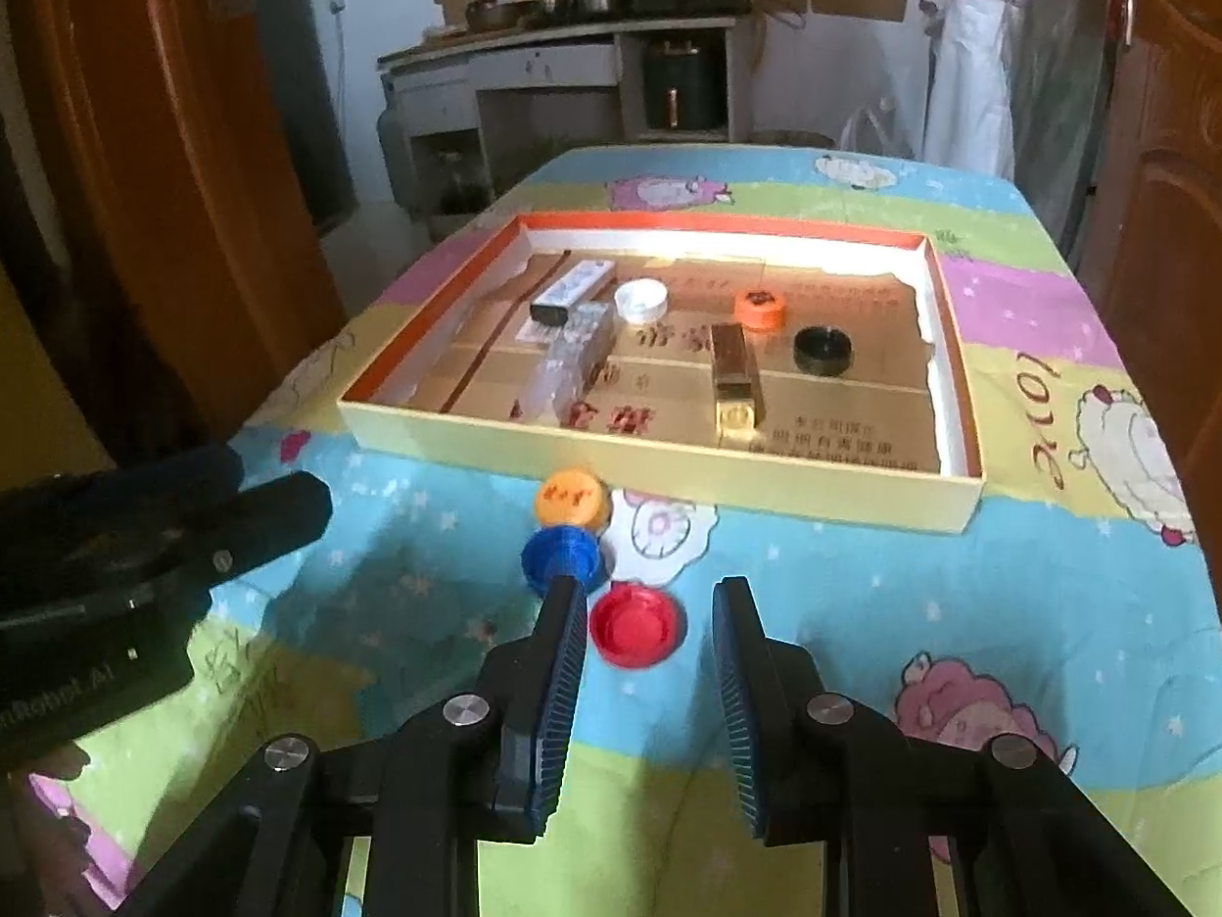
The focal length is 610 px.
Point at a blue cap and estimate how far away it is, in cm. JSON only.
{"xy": [562, 557], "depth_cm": 23.1}
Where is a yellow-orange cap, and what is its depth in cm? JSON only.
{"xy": [575, 497], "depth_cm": 24.3}
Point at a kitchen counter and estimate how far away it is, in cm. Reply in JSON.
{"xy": [567, 49], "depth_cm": 147.5}
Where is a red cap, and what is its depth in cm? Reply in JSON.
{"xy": [634, 621], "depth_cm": 20.7}
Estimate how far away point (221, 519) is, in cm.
11.0
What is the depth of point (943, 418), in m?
0.271
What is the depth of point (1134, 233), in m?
0.698
